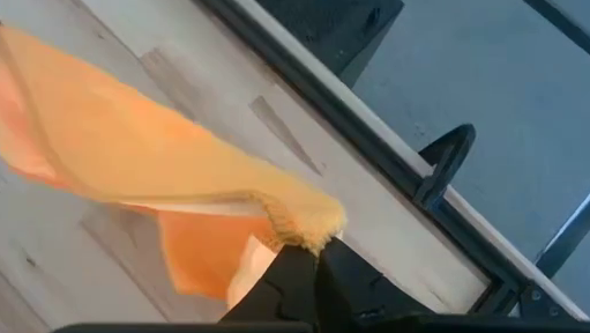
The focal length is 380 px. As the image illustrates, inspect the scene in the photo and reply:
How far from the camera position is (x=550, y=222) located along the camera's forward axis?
52.02 inches

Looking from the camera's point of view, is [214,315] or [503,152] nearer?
[214,315]

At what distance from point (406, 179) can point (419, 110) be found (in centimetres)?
105.6

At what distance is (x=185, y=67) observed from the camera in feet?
1.287

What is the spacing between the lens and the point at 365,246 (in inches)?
14.53

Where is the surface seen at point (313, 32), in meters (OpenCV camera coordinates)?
(0.034, -0.257, 0.740)

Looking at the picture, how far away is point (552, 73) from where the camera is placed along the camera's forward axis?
4.928 feet

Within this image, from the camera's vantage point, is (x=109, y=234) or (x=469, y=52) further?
(x=469, y=52)

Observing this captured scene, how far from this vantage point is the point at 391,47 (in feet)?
4.660

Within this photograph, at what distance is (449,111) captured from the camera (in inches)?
54.35

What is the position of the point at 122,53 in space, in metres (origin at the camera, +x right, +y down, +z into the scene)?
(-0.182, -0.119, 0.386)

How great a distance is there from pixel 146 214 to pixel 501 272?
342 millimetres

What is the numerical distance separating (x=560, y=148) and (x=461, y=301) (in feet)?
4.334

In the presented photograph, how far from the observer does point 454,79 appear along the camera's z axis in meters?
1.424

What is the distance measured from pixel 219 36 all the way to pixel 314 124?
0.464 feet

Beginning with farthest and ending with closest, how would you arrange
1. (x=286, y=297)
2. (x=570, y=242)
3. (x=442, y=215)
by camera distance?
(x=570, y=242) > (x=442, y=215) > (x=286, y=297)

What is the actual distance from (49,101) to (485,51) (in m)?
1.604

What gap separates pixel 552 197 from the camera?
1349mm

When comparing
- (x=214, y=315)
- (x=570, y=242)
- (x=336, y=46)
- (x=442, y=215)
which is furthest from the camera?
(x=570, y=242)

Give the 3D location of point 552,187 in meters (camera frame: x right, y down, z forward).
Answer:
(0.892, 0.076, 1.359)

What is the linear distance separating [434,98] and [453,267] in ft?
3.670

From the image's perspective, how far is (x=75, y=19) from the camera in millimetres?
389

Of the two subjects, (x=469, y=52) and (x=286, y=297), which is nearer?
(x=286, y=297)
